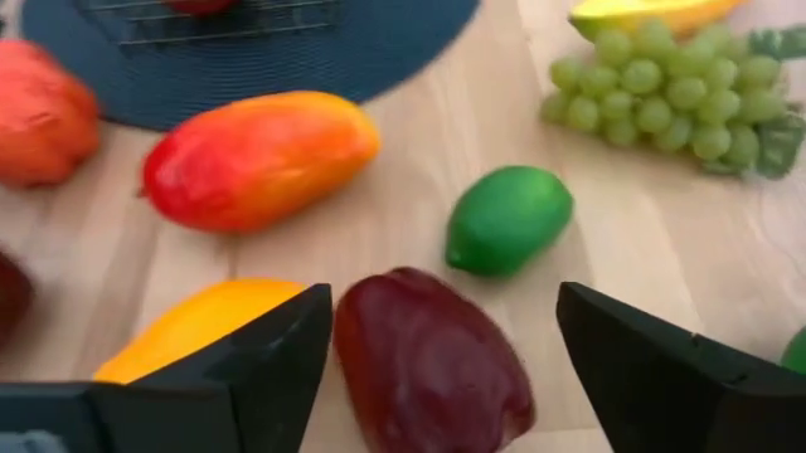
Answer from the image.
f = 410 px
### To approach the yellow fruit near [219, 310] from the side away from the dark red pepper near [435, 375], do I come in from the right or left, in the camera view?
left

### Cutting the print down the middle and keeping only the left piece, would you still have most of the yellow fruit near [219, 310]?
yes

